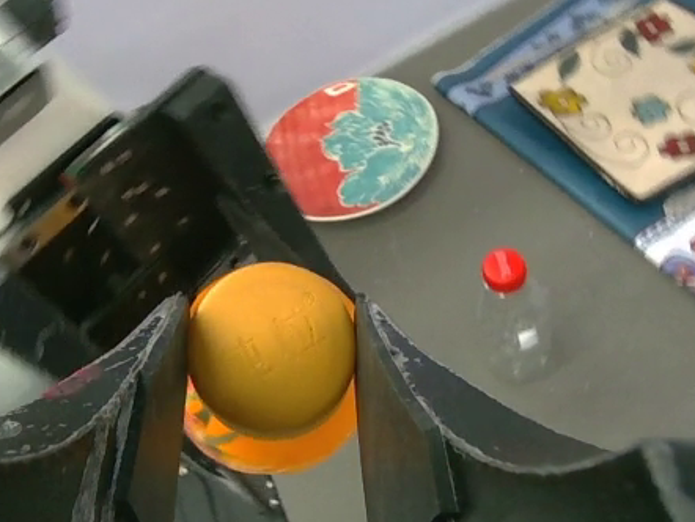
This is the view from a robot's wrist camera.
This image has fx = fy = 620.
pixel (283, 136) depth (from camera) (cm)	77.0
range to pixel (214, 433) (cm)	17.3
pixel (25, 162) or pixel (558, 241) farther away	pixel (558, 241)
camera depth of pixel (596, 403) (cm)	53.5
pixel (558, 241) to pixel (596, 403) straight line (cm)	16.0
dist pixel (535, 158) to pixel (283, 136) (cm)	30.1
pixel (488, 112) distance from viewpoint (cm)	71.5
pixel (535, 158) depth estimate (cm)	66.7
